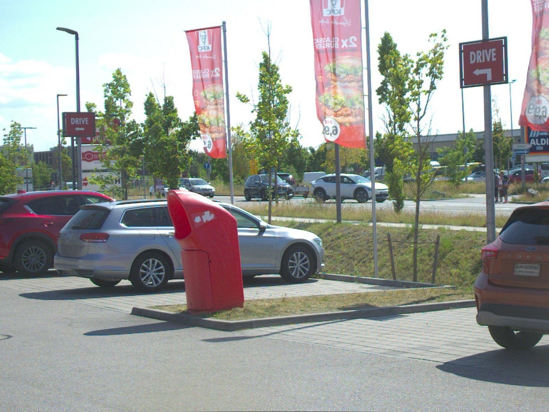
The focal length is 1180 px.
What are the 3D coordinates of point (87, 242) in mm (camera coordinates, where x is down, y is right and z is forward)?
(566, -2917, 18366)

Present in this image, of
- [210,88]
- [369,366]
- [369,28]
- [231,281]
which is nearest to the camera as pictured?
[369,366]

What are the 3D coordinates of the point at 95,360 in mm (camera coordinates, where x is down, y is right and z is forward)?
(1448, -1690, 11086)

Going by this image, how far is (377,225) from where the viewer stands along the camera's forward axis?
34.9 m

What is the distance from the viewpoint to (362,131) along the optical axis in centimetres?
2902

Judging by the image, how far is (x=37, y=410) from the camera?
28.0ft

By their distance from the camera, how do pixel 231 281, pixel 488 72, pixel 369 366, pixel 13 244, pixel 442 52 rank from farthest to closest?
pixel 442 52 > pixel 13 244 > pixel 488 72 > pixel 231 281 > pixel 369 366

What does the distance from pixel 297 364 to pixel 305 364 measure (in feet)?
0.29

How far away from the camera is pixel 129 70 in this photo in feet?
141

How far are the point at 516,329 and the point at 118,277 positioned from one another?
922cm

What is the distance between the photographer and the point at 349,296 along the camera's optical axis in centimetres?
1664

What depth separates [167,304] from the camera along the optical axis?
16690 millimetres

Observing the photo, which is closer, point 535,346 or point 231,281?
point 535,346

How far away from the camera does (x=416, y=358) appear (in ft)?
35.9

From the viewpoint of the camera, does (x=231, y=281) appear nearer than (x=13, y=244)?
Yes

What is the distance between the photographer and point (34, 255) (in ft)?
73.5

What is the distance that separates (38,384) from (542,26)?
53.2ft

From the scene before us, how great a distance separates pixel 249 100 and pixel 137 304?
14.9 metres

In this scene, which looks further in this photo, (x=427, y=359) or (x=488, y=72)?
(x=488, y=72)

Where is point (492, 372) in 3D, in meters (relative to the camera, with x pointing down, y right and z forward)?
(1.42, 1.88, 10.10)

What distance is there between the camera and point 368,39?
28.9 meters

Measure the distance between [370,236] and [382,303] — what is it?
1862 centimetres

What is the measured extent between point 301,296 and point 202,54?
19.6m
